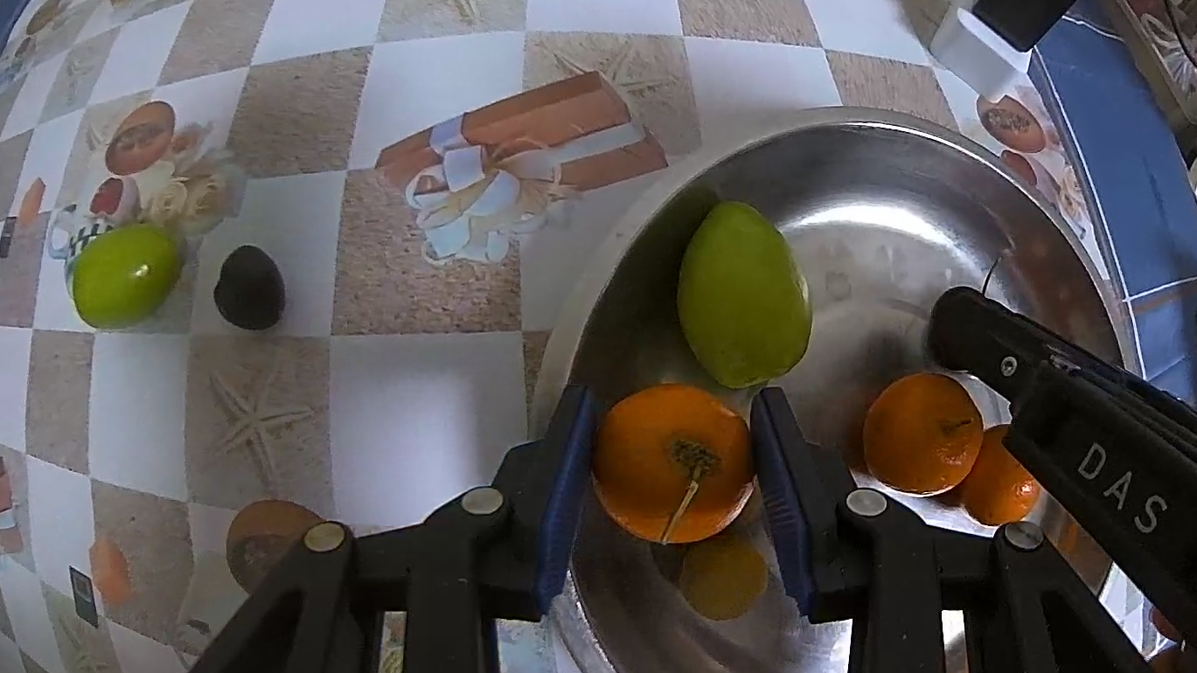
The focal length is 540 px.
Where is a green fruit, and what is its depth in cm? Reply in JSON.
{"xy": [742, 292], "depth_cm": 14.5}
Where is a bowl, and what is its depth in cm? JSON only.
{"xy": [893, 209], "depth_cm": 19.3}
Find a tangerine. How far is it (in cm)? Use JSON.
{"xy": [922, 434], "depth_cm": 13.8}
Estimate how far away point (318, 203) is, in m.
0.163
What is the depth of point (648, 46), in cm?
20.9
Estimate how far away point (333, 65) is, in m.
0.182
